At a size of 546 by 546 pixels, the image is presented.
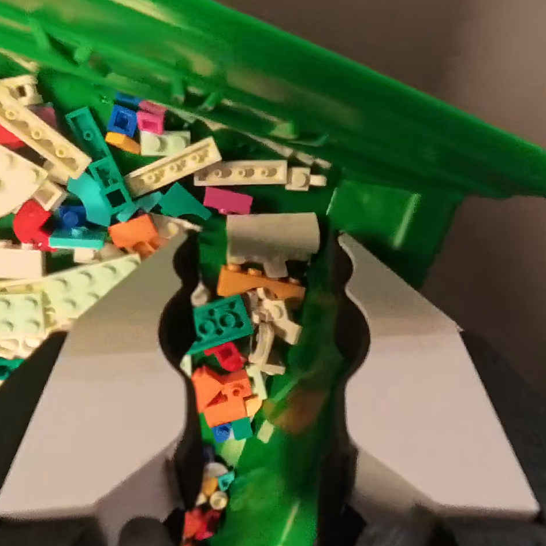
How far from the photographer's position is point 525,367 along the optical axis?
0.737 feet

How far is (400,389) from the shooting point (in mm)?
80

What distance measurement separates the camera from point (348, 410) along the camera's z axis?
0.250ft

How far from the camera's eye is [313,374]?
162 millimetres

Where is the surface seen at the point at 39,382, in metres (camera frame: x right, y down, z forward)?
(-0.041, 0.019, 0.081)

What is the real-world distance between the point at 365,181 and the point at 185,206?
6.0cm

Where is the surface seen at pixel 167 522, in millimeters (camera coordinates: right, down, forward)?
(-46, 109, 199)

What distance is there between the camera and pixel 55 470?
6.6 centimetres

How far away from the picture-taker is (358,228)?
0.154 m

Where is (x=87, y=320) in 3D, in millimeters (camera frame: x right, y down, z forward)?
(-38, 10, 95)

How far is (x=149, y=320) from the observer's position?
9.5 centimetres

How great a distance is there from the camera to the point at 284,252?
169 mm

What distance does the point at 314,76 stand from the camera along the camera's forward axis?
0.068 m
